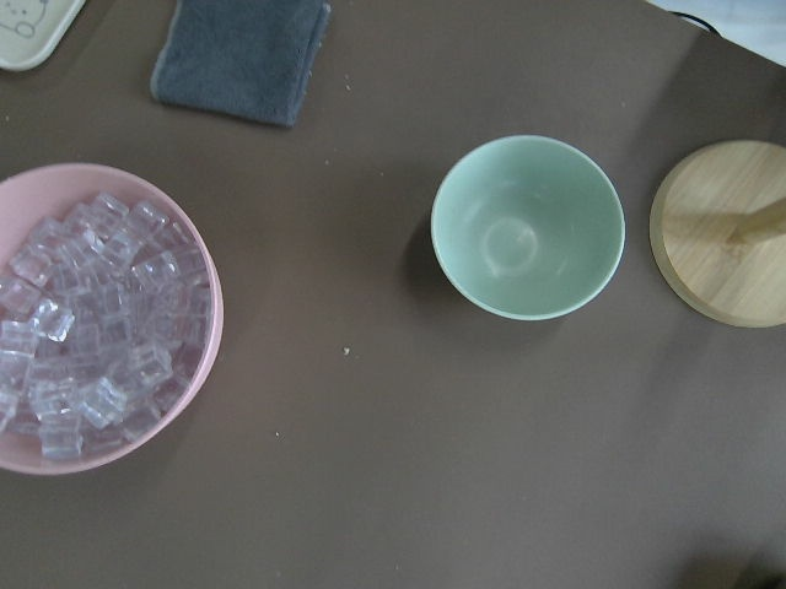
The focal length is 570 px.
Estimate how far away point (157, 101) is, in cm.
47.8
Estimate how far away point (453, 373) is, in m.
0.437
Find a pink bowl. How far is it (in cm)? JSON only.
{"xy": [44, 190], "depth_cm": 38.4}
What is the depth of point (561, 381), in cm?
43.5
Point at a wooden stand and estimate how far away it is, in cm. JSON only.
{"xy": [719, 207], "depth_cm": 44.0}
